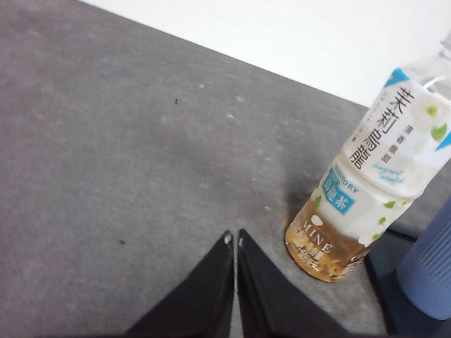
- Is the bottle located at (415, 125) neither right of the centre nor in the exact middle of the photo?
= no
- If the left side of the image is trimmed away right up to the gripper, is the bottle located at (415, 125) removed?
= no
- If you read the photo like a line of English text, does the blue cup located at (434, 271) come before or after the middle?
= after
